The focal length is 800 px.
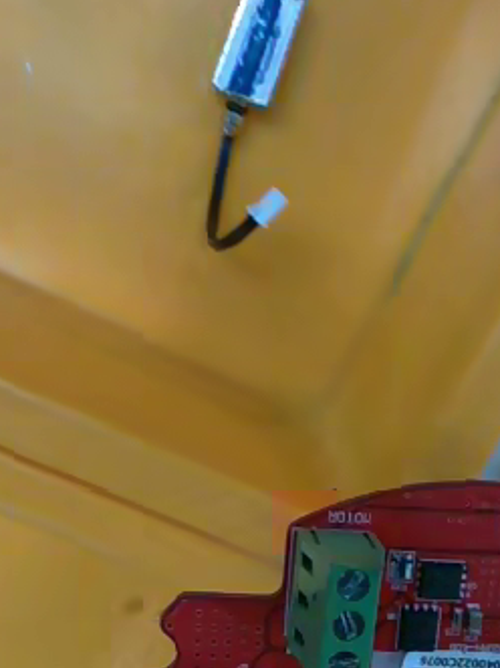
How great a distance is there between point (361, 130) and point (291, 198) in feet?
0.09

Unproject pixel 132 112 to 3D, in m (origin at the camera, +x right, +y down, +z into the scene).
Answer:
(-0.033, -0.061, 0.223)

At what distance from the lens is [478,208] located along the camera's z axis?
0.21 m

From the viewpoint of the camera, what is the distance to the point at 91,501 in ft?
0.59

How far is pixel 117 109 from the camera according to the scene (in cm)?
22.3

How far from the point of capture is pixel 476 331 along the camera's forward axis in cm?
18.2

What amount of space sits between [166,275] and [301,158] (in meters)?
0.05

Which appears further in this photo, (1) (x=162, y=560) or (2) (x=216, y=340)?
(2) (x=216, y=340)

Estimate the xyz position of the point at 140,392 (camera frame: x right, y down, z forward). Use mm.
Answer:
(-29, 15, 205)

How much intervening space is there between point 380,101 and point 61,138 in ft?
0.29

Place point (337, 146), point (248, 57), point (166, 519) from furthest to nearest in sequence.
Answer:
point (337, 146), point (248, 57), point (166, 519)

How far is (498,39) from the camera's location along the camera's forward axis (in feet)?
0.74

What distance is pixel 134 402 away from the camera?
197mm

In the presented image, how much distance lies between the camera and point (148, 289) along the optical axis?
23.5cm

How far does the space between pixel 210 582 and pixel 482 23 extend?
16.5 centimetres

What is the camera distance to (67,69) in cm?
21.9

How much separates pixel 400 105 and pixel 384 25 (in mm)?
21

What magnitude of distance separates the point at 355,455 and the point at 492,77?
11.1 cm

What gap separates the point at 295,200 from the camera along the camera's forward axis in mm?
232

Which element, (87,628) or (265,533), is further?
(87,628)

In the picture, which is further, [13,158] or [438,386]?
[13,158]

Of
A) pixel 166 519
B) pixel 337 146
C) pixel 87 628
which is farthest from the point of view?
pixel 87 628

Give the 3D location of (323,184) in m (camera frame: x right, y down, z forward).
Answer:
(0.021, -0.042, 0.232)
